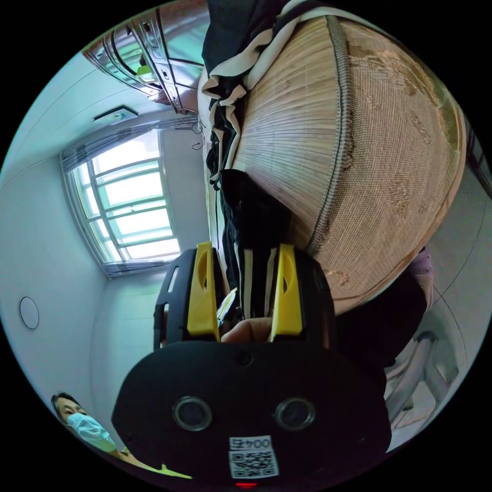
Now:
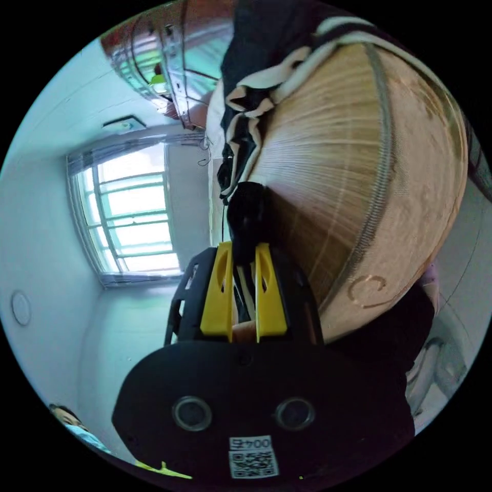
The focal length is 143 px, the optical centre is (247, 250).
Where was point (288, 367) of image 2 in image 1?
on the gripper
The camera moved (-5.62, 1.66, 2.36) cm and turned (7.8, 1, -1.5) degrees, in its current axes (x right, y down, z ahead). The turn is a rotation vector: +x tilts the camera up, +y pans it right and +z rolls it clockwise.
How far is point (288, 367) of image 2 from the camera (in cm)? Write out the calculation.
Same point in image 1: it moves with the camera, so can't triangulate
Estimated depth ≈ 4.1 cm
